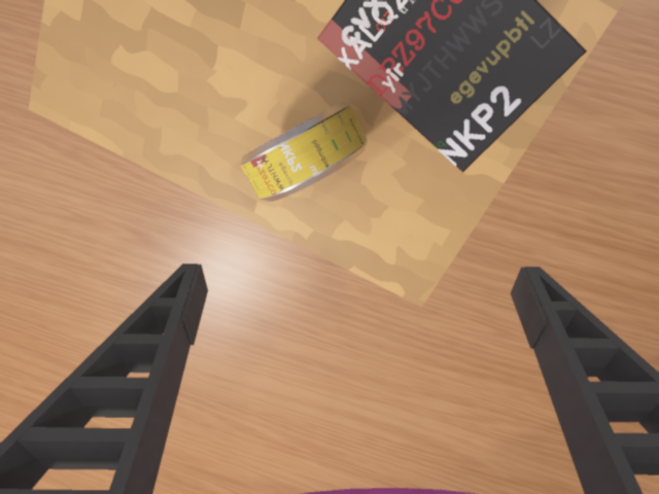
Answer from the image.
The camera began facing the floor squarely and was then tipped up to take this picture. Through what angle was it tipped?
25 degrees.
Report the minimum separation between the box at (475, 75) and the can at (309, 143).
1.3 in.
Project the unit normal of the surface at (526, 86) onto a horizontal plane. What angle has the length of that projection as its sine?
0 degrees.
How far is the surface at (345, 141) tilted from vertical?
35 degrees.
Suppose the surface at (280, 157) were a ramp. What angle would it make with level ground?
2 degrees.
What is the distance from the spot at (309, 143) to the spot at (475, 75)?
5.6 in.
